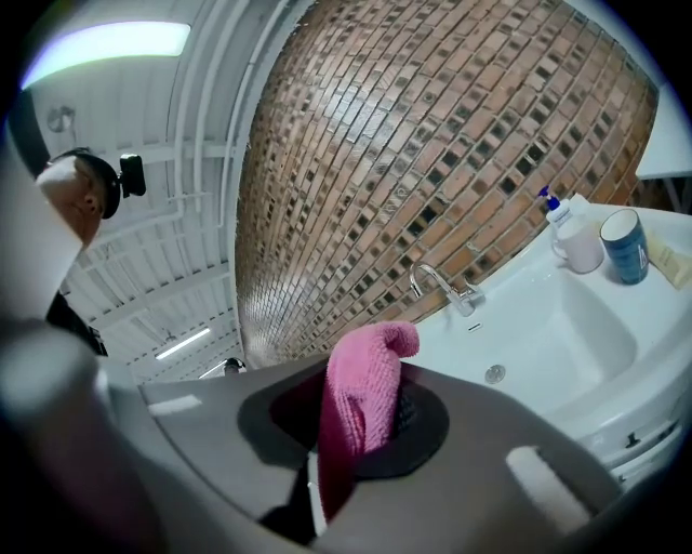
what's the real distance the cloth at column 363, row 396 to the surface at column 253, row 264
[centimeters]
The distance is about 162.5 centimeters.
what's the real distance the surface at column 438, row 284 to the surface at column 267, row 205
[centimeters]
The distance is about 106.9 centimeters.
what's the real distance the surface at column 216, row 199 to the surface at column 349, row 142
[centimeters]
The distance is about 158.6 centimeters.
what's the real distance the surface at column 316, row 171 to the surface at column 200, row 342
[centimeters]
The distance is about 466.2 centimeters.
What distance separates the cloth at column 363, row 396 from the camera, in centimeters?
About 7.3 centimeters.
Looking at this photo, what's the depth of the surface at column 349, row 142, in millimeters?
I'd say 533 millimeters.
